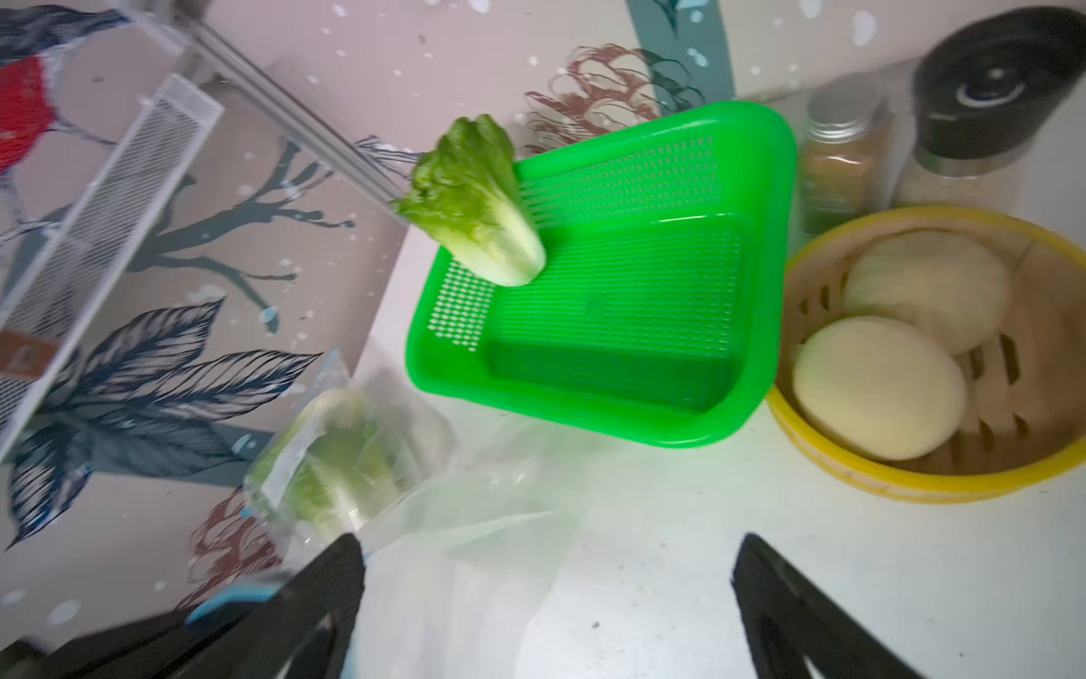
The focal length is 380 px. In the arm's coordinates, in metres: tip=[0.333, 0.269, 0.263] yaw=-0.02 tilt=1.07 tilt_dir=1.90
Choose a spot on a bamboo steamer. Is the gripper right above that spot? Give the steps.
Bamboo steamer: at (880, 476)
Where the gripper would land: (728, 562)
Error right in the image ≈ 0.097 m
Error up in the image ≈ 0.038 m
Image right, in the arm's axes = (cos(yaw), sin(yaw)) = (cos(-0.02), sin(-0.02)) = (1.000, -0.020)
Image up, in the arm's axes = (-sin(yaw), cos(yaw)) = (0.020, 1.000)
Move = error right × image right + error up × image up = 0.097 × (1.000, -0.020) + 0.038 × (0.020, 1.000) = (0.098, 0.036) m
Target = tip + move = (0.333, 0.269) + (0.098, 0.036) = (0.431, 0.305) m
Distance to move = √(0.098² + 0.036²) = 0.104 m
Lined up (within 0.02 m)? 0.104 ≥ 0.02, so no
